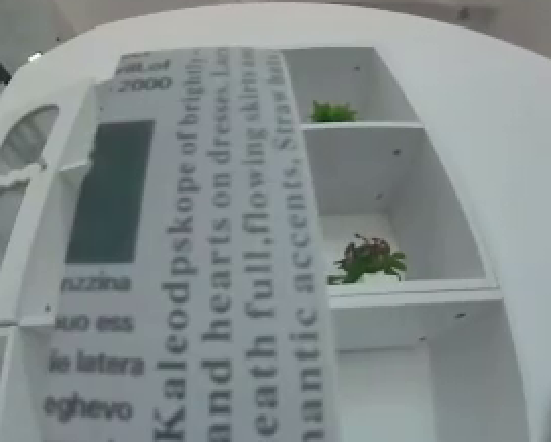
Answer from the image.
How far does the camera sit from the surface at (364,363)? roughly 529 millimetres
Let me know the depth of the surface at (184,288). roughly 68 millimetres
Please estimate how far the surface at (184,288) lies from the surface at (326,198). roughly 635 millimetres
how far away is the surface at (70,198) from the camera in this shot roughly 546 millimetres
